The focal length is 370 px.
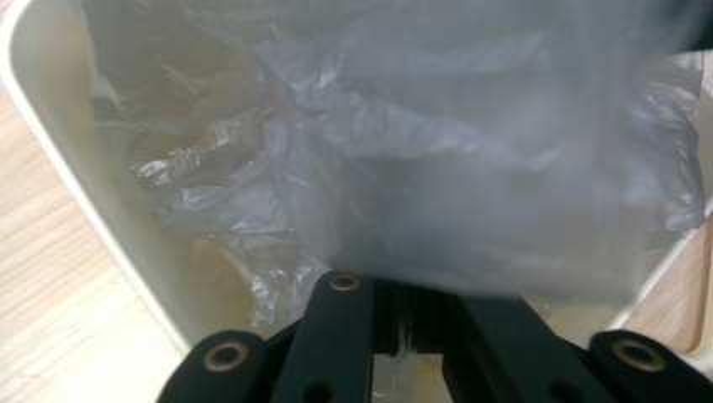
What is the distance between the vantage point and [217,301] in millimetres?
202

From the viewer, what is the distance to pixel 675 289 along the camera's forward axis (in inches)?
9.71

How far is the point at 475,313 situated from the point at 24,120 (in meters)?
0.286

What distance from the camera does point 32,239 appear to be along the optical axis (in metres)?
0.205

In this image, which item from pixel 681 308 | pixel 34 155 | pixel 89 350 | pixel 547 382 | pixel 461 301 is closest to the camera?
pixel 547 382

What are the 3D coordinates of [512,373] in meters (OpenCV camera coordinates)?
(0.022, 0.024, 0.050)

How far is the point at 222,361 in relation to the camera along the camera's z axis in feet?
0.188

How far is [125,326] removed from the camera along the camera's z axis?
199 millimetres

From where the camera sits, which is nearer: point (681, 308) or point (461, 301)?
point (461, 301)

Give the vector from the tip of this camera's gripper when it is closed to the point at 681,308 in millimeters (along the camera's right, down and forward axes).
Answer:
(209, 66, 131)

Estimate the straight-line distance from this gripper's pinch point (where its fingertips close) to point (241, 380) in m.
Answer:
0.069

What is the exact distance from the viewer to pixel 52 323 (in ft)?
0.639

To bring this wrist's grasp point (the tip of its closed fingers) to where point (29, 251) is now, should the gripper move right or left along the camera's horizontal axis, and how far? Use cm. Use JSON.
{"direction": "left", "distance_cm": 19.4}

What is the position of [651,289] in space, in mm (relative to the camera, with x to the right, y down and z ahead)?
(200, 60, 244)

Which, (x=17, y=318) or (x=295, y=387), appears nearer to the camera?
(x=295, y=387)

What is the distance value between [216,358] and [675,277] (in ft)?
1.018

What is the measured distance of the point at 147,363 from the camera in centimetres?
19.5

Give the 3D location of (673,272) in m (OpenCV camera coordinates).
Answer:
(0.220, 0.050, 0.250)

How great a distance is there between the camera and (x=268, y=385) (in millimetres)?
58

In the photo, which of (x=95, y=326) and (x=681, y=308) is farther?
(x=681, y=308)

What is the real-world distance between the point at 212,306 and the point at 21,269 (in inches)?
4.29

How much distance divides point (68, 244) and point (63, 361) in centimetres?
6.3

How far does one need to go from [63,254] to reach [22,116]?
0.310 feet

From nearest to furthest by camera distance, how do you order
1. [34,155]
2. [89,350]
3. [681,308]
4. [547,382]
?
[547,382] < [89,350] < [34,155] < [681,308]

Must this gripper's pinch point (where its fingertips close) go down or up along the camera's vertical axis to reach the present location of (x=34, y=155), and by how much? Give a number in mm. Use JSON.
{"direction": "up", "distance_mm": 34}

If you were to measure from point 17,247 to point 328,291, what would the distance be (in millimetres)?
227

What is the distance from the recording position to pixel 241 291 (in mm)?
211
